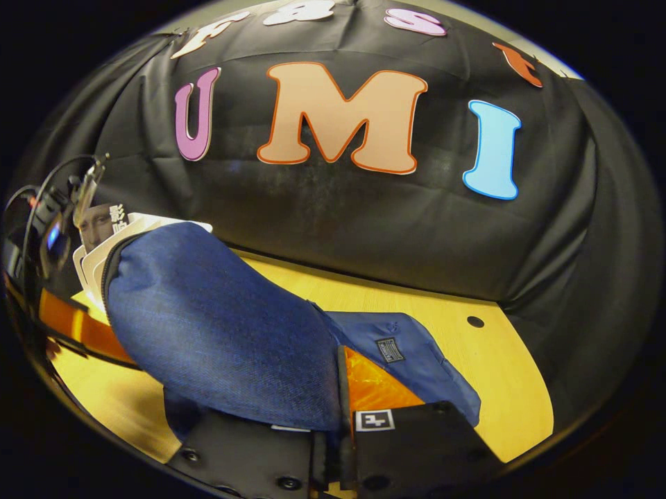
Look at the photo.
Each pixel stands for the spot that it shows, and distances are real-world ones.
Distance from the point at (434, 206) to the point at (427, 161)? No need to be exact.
12 cm
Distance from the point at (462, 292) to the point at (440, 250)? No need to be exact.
19 cm
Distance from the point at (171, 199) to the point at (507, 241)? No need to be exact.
103 cm
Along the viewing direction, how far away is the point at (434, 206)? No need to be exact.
48 cm
